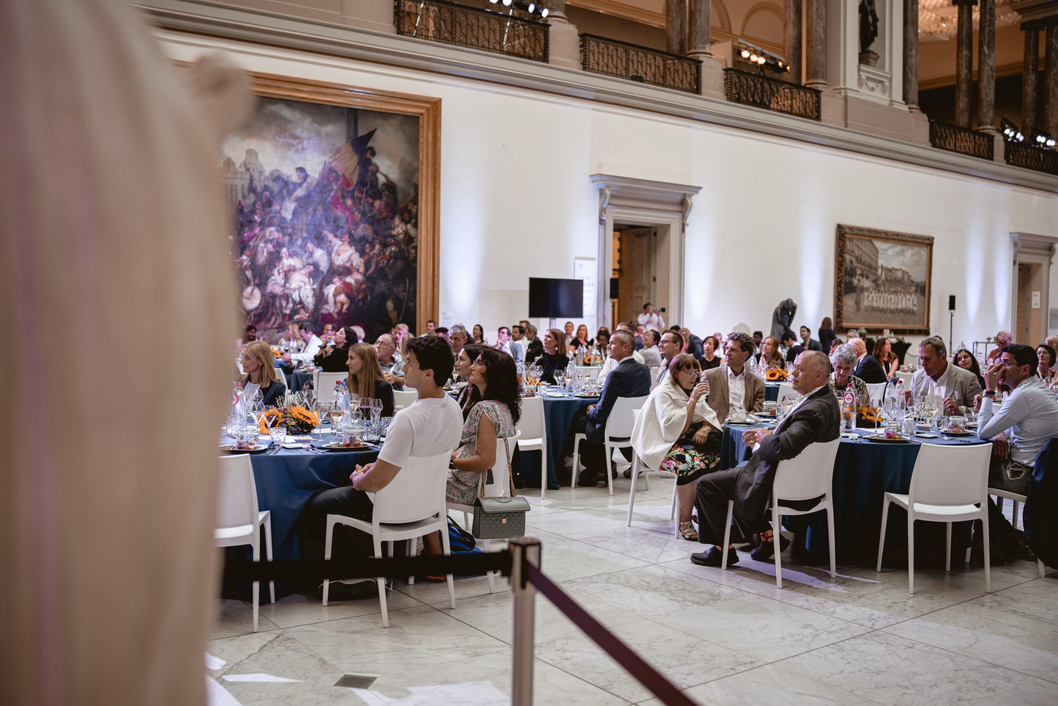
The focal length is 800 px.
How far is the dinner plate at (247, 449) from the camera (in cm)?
448.4
